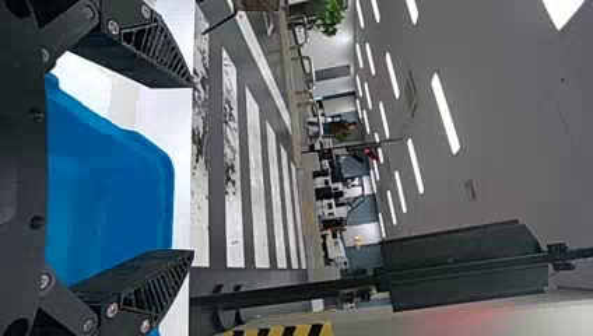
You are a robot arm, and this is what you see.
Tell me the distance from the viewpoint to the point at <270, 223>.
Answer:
I'd say 3865 millimeters.
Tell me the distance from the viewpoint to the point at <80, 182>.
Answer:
I'd say 323 millimeters.
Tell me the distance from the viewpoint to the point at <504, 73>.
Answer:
I'd say 2758 millimeters.
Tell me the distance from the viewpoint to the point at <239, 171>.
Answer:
I'd say 3065 millimeters.
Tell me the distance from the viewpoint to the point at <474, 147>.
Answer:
I'd say 3417 millimeters.
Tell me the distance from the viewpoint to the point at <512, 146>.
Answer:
I'd say 2756 millimeters.
